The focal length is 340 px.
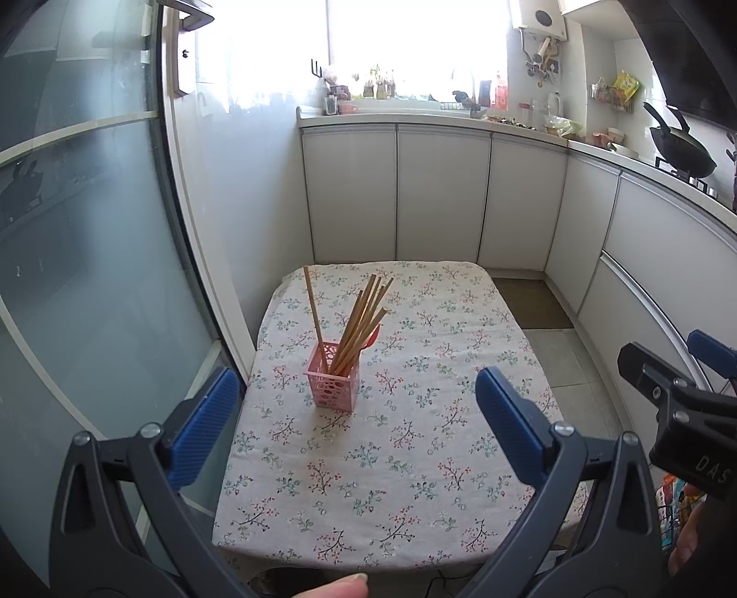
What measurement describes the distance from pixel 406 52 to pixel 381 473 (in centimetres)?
189.8

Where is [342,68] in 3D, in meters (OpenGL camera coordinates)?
(-0.069, 1.291, -1.296)

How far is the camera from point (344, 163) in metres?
1.097

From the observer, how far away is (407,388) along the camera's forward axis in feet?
1.602

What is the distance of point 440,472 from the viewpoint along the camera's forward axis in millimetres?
349

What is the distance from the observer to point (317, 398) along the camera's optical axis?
44.9 centimetres

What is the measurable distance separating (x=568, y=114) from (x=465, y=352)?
1.604 meters

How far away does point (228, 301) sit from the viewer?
0.440 meters

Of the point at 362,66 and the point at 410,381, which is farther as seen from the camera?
the point at 362,66

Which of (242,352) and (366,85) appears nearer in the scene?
(242,352)

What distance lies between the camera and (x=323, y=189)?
46.11 inches

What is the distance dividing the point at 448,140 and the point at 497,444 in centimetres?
106.0

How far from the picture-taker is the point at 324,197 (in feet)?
3.912

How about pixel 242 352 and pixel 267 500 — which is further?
pixel 242 352

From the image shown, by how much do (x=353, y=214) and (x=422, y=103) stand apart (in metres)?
0.839

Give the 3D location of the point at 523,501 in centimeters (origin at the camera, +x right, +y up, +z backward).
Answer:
(25.3, -32.0, -27.8)

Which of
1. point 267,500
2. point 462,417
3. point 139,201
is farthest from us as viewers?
point 462,417

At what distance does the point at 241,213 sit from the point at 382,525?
73.7cm

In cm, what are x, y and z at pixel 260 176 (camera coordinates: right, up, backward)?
(-27.9, 33.5, -76.7)

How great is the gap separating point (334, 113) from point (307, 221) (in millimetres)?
604

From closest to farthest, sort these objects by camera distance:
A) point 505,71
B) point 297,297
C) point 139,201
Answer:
point 139,201
point 297,297
point 505,71

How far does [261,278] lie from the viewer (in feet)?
2.735

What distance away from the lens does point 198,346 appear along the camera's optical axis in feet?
1.244
